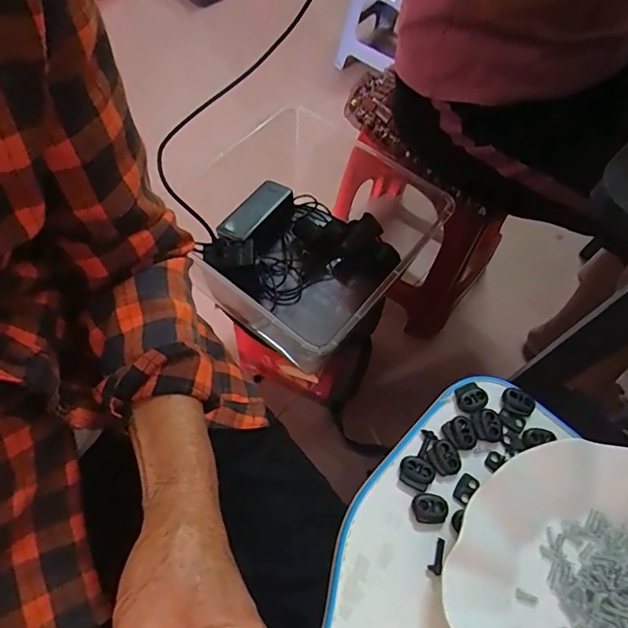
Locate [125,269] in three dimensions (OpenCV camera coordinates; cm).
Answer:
(-13.1, -3.1, 32.9)

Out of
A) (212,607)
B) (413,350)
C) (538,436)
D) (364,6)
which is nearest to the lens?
(212,607)

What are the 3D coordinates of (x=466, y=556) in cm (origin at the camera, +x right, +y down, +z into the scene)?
(8.3, 13.2, 25.7)

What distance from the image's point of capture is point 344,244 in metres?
0.720

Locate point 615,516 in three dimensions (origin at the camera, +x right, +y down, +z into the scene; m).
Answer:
(0.183, 0.123, 0.286)

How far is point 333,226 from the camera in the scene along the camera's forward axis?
73.6 cm

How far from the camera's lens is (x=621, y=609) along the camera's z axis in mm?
260

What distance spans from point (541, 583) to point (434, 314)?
85.4cm

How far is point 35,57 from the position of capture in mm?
199

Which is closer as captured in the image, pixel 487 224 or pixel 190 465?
pixel 190 465

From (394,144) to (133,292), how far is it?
0.552m

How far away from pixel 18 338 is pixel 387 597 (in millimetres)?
265

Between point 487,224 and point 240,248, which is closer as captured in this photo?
point 240,248

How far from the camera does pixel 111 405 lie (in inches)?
11.43

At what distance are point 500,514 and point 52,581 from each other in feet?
1.024

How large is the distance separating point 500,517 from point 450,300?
2.876 feet

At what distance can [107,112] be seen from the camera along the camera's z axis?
0.265 meters

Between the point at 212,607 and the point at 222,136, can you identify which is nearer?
the point at 212,607

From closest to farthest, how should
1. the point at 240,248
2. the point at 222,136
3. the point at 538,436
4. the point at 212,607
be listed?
the point at 212,607 < the point at 538,436 < the point at 240,248 < the point at 222,136

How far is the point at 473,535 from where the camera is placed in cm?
26.4

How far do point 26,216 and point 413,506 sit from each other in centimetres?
27.0

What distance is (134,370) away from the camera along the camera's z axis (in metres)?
0.298

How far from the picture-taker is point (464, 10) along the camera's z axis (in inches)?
18.11
